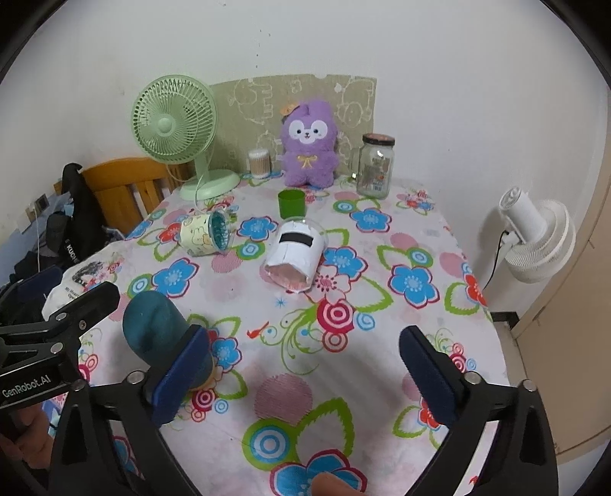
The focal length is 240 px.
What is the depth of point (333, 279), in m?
0.329
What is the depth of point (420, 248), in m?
0.378
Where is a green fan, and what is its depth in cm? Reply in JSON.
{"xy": [175, 111], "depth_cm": 35.2}
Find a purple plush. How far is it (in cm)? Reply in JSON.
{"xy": [308, 133], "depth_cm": 49.0}
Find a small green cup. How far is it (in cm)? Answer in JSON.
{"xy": [291, 200], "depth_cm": 41.5}
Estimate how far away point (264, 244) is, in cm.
39.2
